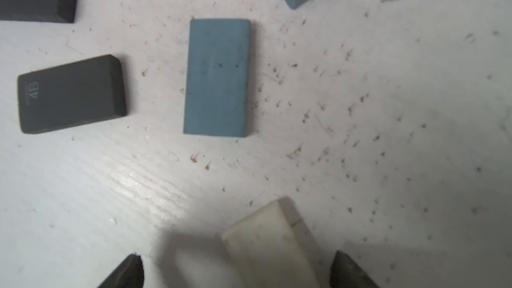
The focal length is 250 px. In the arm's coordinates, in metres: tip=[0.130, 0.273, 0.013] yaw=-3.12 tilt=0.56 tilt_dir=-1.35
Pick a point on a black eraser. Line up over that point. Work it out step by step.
Black eraser: pixel (71, 93)
Where the gripper would land: (237, 264)
Gap right in the picture ≈ -0.071 m
Gap up in the picture ≈ 0.063 m
Picture right, in the arm's axes = (cos(yaw), sin(yaw)) = (cos(-3.12), sin(-3.12)) = (-1.000, -0.022)
Picture up, in the arm's axes = (-sin(yaw), cos(yaw)) = (0.022, -1.000)
Move = gap right × picture right + gap up × picture up = -0.071 × (-1.000, -0.022) + 0.063 × (0.022, -1.000) = (0.072, -0.061) m
New position = tip + move = (0.130, 0.273) + (0.072, -0.061) = (0.202, 0.212) m
Distance to move = √(0.072² + (-0.061)²) = 0.094 m
Lined up to begin with (within 0.02 m)? 0.094 ≥ 0.02, so no
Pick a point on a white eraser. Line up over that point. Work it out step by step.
White eraser: pixel (278, 270)
Where the gripper would land: (237, 264)
Gap right in the picture ≈ 0.016 m
Gap up in the picture ≈ -0.001 m
Picture right, in the arm's axes = (cos(yaw), sin(yaw)) = (cos(-3.12), sin(-3.12)) = (-1.000, -0.022)
Picture up, in the arm's axes = (-sin(yaw), cos(yaw)) = (0.022, -1.000)
Move = gap right × picture right + gap up × picture up = 0.016 × (-1.000, -0.022) + (-0.001) × (0.022, -1.000) = (-0.016, 0.001) m
New position = tip + move = (0.130, 0.273) + (-0.016, 0.001) = (0.114, 0.274) m
Distance to move = √((-0.016)² + 0.001²) = 0.016 m
Lined up to begin with (within 0.02 m)? 0.016 < 0.02, so yes
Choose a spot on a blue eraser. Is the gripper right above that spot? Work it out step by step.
Blue eraser: pixel (218, 76)
Where the gripper would land: (237, 264)
Gap right in the picture ≈ -0.008 m
Gap up in the picture ≈ 0.068 m
Picture right, in the arm's axes = (cos(yaw), sin(yaw)) = (cos(-3.12), sin(-3.12)) = (-1.000, -0.022)
Picture up, in the arm's axes = (-sin(yaw), cos(yaw)) = (0.022, -1.000)
Move = gap right × picture right + gap up × picture up = -0.008 × (-1.000, -0.022) + 0.068 × (0.022, -1.000) = (0.009, -0.068) m
New position = tip + move = (0.130, 0.273) + (0.009, -0.068) = (0.139, 0.205) m
Distance to move = √(0.009² + (-0.068)²) = 0.069 m
Lined up (within 0.02 m)? 0.069 ≥ 0.02, so no
